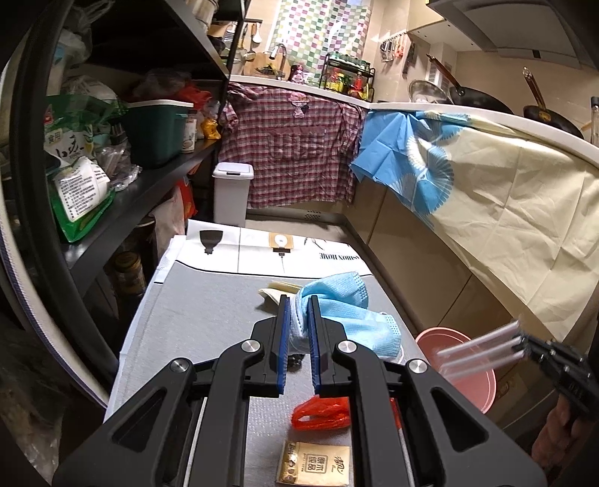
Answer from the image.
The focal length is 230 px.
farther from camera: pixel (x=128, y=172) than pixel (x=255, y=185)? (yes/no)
no

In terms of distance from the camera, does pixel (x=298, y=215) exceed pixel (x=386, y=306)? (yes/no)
yes

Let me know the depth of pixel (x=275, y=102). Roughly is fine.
Somewhere near 1041 mm.

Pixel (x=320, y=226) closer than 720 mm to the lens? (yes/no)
no

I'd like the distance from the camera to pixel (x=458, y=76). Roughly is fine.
It's about 920 mm away.

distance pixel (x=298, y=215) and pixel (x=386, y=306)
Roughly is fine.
Somewhere around 1100 mm.

